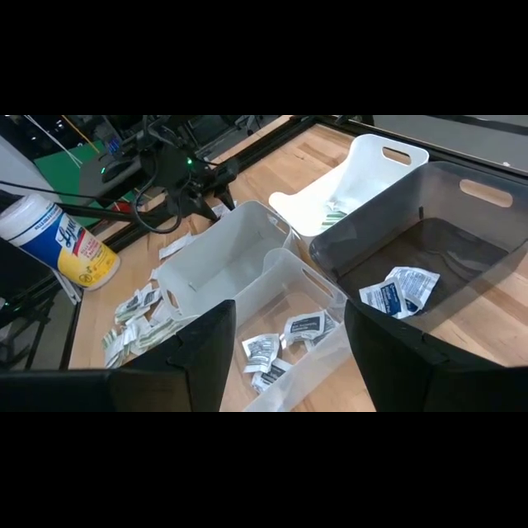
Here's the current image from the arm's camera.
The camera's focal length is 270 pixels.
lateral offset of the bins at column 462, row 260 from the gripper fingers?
Just about 0.213 metres to the right.
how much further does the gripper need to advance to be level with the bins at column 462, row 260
The bins at column 462, row 260: 0.196 metres.
